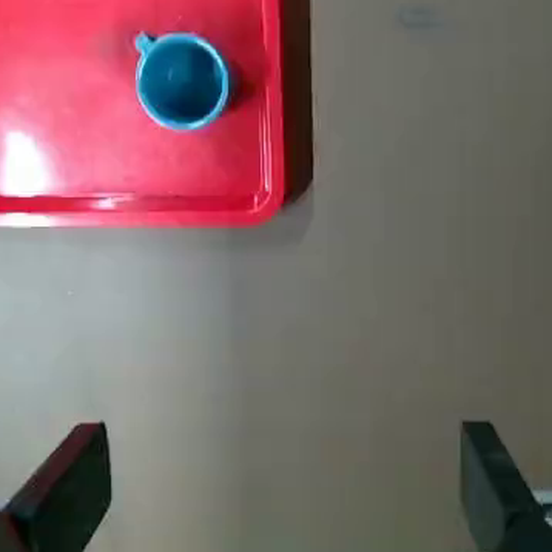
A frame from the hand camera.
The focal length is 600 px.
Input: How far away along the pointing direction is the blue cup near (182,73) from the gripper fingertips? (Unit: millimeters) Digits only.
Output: 397
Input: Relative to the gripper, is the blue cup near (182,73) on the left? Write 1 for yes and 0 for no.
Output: 1
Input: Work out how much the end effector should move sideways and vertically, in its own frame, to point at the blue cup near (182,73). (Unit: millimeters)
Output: left 118 and up 140
